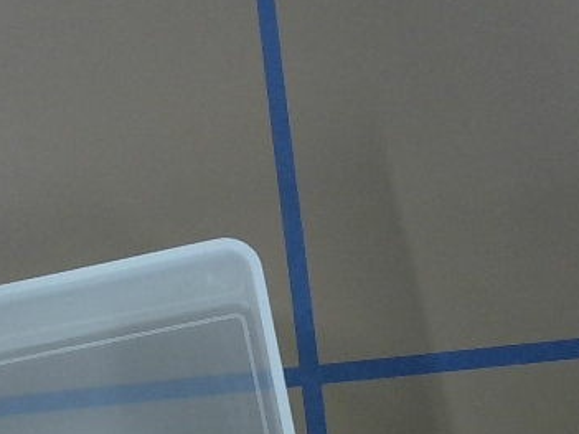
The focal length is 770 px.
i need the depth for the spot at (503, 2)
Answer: 43.0 cm
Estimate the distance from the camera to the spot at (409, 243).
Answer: 39.8 cm
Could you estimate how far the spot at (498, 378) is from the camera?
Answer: 38.1 cm
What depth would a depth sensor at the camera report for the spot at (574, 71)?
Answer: 41.9 cm
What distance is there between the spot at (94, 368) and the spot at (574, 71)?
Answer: 29.5 cm
